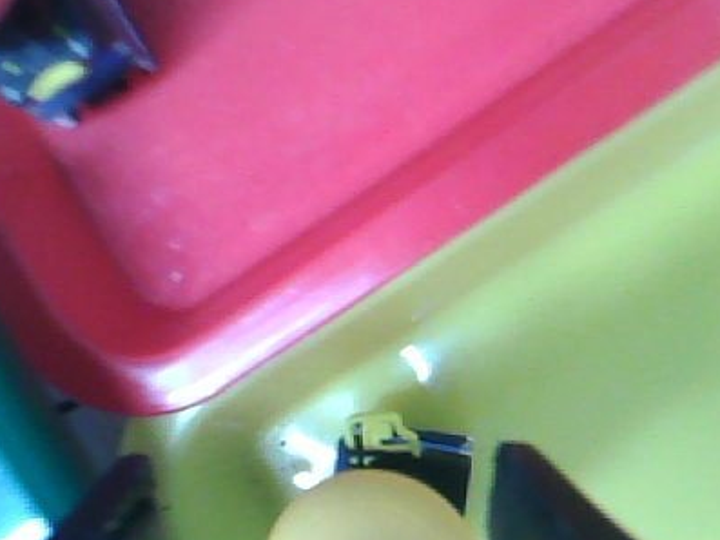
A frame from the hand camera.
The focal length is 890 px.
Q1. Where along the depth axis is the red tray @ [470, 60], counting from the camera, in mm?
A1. About 219 mm.

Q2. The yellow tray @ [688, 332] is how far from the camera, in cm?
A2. About 21.4 cm.

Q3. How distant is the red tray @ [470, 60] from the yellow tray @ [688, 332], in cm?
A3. About 8.3 cm.

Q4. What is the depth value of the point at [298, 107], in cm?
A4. About 22.6 cm.

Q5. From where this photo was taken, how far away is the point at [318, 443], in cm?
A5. About 22.5 cm.

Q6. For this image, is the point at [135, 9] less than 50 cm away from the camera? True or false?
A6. True.

